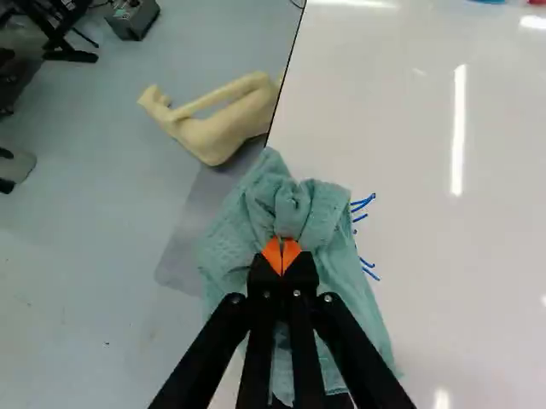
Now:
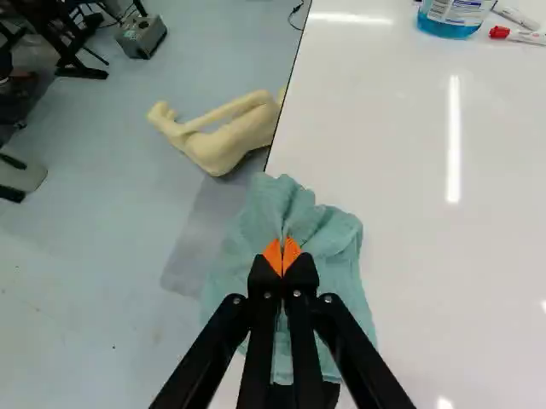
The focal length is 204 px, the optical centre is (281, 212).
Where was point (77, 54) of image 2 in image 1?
[65, 37]
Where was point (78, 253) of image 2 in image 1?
[69, 246]
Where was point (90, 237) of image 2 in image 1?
[81, 230]
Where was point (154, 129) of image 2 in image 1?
[147, 115]
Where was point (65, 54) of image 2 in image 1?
[53, 36]
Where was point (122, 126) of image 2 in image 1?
[113, 112]
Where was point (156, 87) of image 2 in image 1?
[148, 70]
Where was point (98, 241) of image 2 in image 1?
[89, 234]
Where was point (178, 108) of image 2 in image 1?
[172, 93]
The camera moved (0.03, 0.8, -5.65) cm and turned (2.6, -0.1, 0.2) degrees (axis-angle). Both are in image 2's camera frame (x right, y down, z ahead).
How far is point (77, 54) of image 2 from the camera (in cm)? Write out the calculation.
In image 1: (65, 37)
Lens distortion: too large to triangulate
Depth by eye ≈ 176.6 cm
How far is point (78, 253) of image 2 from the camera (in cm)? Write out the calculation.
In image 1: (69, 246)
Lens distortion: too large to triangulate
Depth by eye ≈ 112.0 cm
